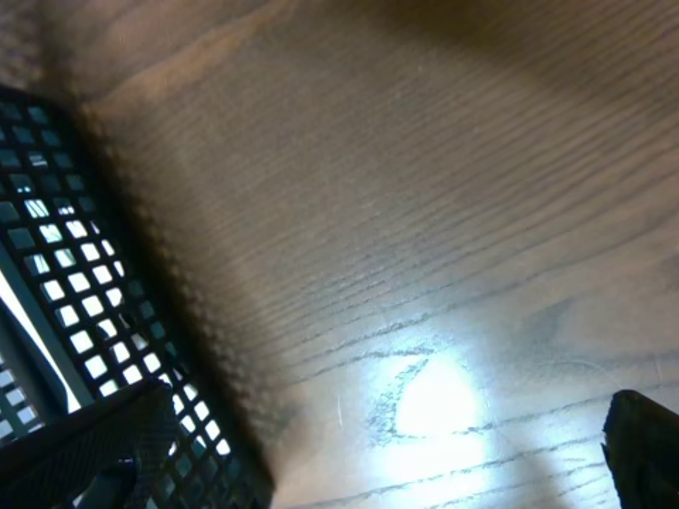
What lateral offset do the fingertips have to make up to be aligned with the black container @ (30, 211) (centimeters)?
15.2cm to the left
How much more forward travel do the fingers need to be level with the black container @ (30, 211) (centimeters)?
11.0cm
